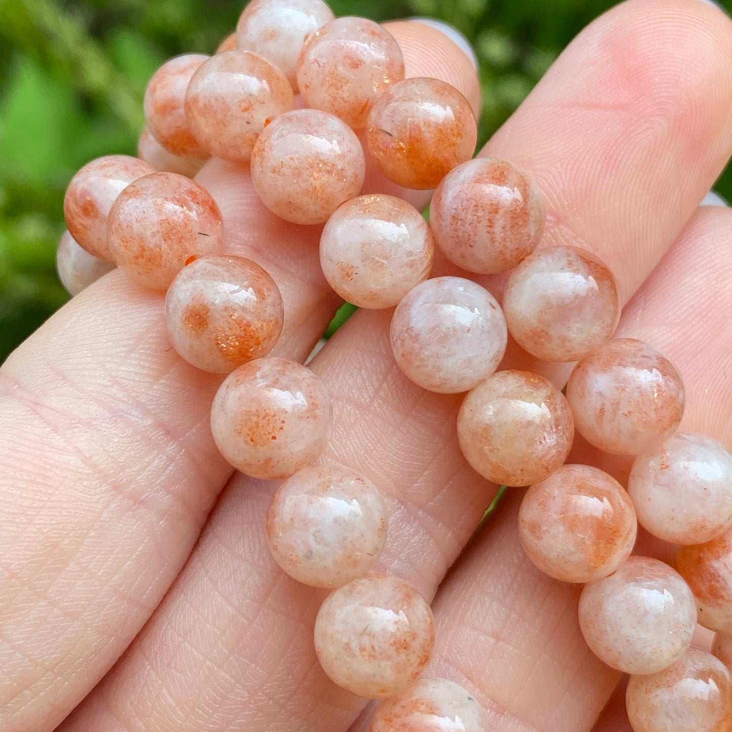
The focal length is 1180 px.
| the round polished bead located at (375, 636) width across | 1.0 centimetres. |
